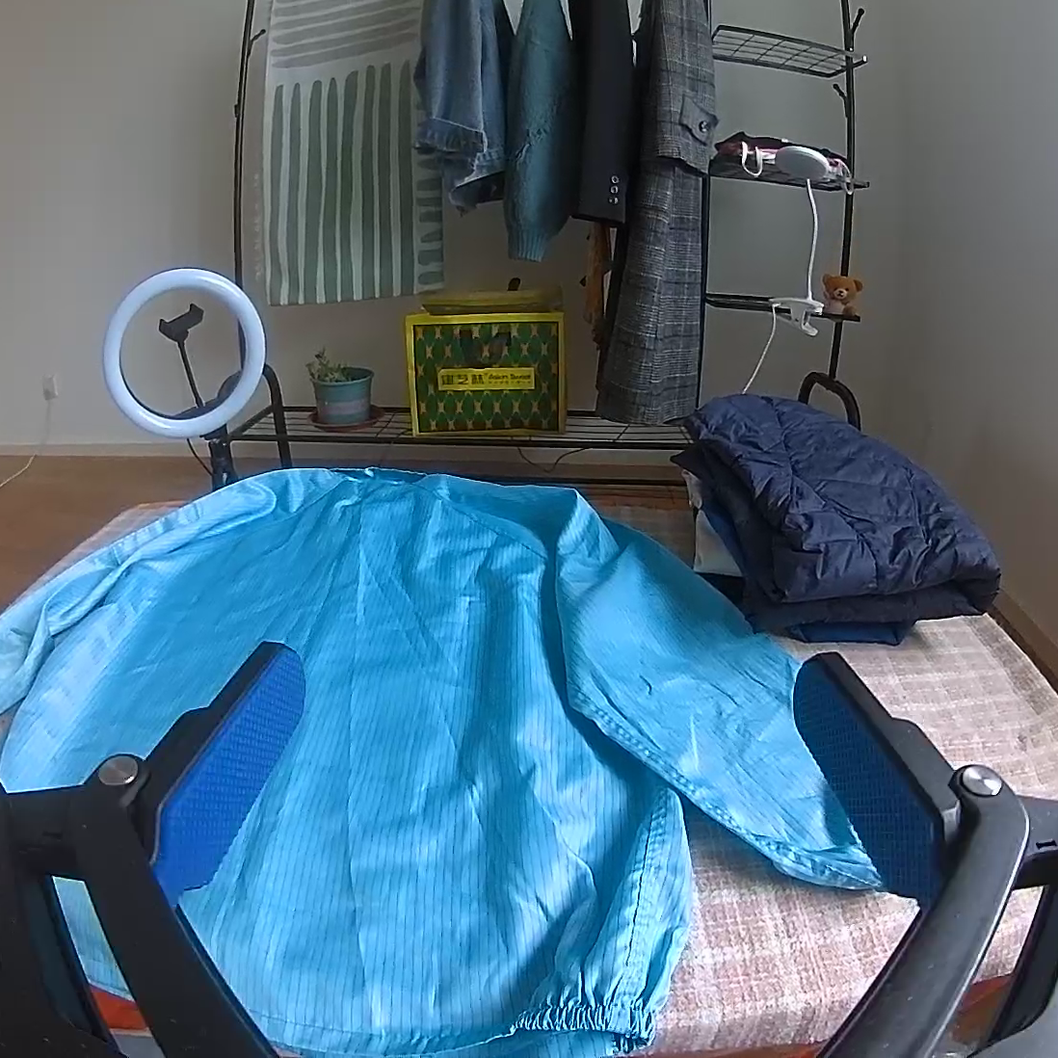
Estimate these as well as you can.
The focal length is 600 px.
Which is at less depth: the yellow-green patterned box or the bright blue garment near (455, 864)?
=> the bright blue garment
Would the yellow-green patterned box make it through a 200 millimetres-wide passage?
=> no
